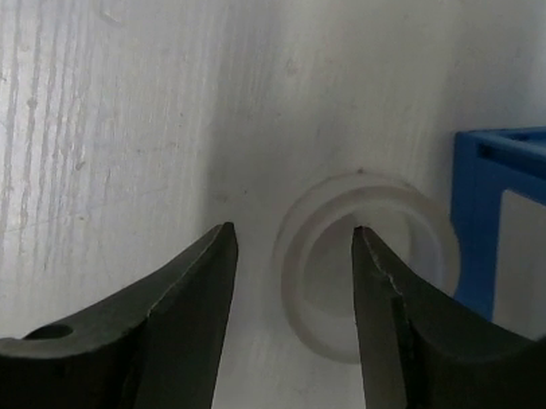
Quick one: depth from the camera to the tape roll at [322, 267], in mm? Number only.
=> 155
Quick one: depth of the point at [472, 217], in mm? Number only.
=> 142
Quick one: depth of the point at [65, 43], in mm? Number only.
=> 135
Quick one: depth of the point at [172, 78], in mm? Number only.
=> 140
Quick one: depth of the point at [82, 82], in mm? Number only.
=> 138
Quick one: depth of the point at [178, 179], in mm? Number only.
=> 147
